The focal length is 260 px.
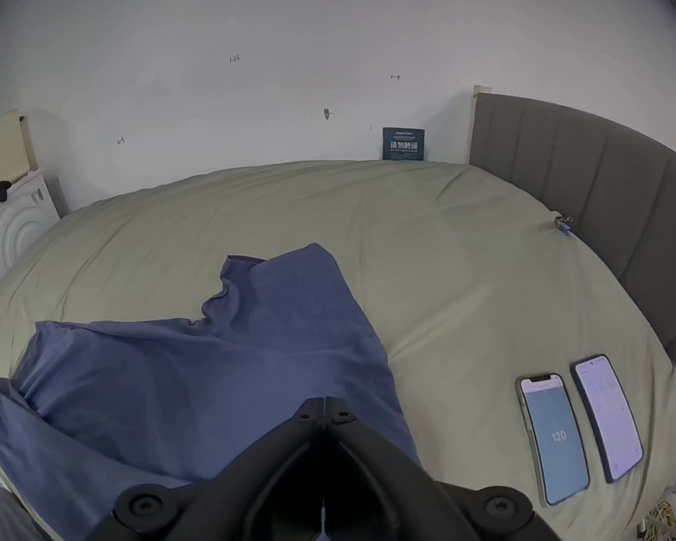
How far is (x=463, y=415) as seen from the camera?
0.680 feet

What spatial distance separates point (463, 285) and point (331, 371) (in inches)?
8.87

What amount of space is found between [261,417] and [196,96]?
1.178 m

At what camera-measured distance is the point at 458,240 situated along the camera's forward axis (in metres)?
0.426

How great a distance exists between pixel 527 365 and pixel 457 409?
0.113m

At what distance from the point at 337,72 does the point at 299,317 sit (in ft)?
3.207

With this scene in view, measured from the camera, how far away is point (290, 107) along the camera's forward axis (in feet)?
2.947

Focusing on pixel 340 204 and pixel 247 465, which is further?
pixel 340 204

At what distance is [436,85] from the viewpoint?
0.844 m

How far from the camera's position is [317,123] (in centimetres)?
94.3

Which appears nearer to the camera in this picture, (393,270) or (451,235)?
(393,270)

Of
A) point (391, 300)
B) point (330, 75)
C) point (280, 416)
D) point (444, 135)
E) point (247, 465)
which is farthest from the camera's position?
point (444, 135)

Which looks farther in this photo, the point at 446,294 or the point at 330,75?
the point at 330,75

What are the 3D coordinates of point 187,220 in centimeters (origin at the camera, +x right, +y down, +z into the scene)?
(-36.1, -12.7, 55.4)

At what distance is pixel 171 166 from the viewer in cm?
98.4

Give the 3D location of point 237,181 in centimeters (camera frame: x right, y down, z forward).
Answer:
(-31.9, -29.2, 76.8)

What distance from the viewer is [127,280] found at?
1.241 ft

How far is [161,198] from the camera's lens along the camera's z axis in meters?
0.736

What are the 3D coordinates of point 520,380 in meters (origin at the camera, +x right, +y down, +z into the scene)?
(0.205, 0.117, 0.226)

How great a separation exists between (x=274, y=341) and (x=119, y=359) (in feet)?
0.681

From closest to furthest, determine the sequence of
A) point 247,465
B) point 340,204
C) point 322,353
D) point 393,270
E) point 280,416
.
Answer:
point 247,465 → point 280,416 → point 322,353 → point 393,270 → point 340,204

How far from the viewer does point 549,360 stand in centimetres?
23.9

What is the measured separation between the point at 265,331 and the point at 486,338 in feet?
0.859
